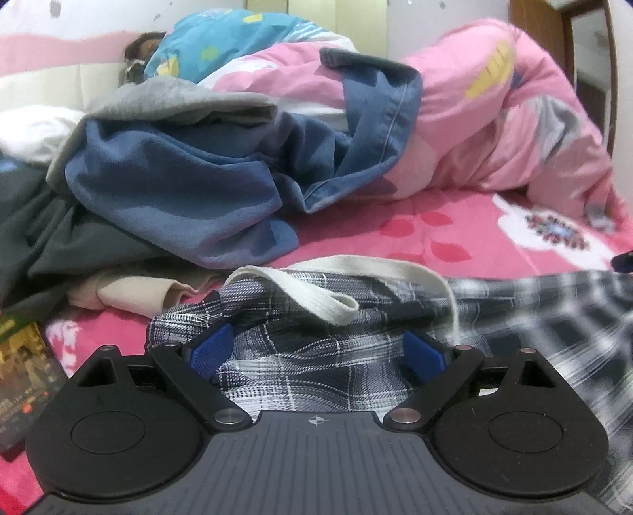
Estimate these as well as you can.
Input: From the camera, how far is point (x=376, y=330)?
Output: about 14.1 centimetres
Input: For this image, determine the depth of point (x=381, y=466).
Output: about 4.6 centimetres
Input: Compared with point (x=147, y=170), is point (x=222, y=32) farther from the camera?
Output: yes
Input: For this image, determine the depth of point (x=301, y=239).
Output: about 31.6 centimetres
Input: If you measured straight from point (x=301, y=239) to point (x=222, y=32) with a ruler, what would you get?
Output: about 70.0 centimetres
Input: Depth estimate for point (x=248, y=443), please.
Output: about 5.2 centimetres
